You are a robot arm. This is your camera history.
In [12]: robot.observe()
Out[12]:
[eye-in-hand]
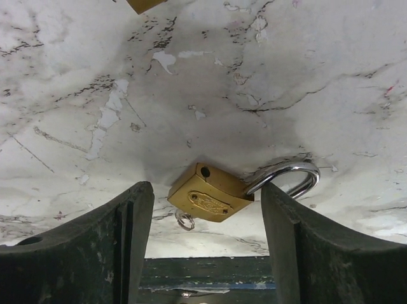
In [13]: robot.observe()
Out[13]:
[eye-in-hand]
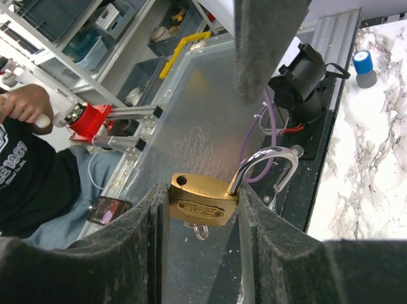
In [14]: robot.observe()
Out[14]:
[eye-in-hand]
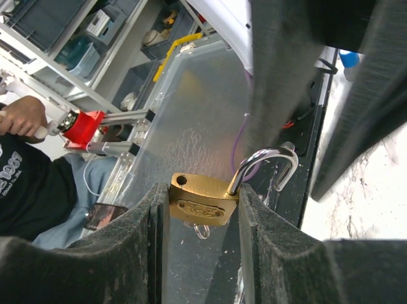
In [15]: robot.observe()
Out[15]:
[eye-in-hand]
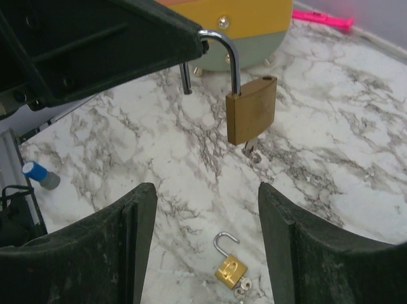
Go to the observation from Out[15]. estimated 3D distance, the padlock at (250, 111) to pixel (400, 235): 0.342 metres.
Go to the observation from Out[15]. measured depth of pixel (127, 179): 0.508 metres.
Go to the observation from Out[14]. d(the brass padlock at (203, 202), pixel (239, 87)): 0.564 metres.
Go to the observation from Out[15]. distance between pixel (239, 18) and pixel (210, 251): 0.382 metres.
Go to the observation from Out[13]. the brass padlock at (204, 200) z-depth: 0.139 metres.
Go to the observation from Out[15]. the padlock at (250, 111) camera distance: 0.157 metres.
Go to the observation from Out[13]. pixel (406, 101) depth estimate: 0.431 metres.
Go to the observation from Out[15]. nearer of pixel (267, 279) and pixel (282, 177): Pixel (267, 279).
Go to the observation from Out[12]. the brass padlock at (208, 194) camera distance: 0.143 metres.
